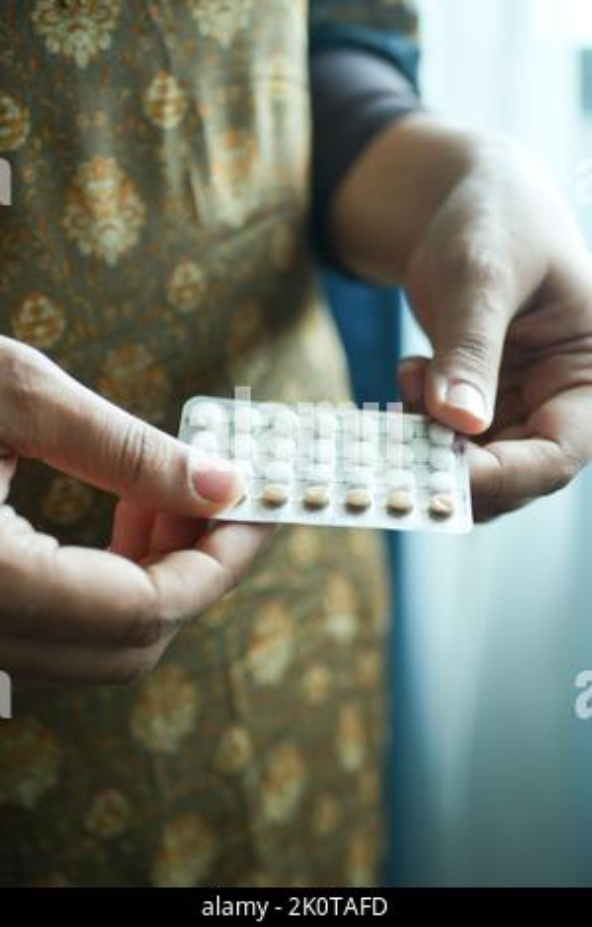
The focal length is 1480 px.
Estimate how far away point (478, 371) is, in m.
0.445
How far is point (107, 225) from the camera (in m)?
0.475
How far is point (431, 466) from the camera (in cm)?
44.5
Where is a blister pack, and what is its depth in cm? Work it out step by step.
Pixel: (336, 464)
Edge pixels: (180, 432), (468, 490)
Size in pixels = √((468 − 180)² + (490 − 432)²) = 294 px
Actual size ≈ 8.8 cm
Distance from the camera = focal length × actual size / size in pixels = 1480 × 8.8 / 294 = 44.3 cm
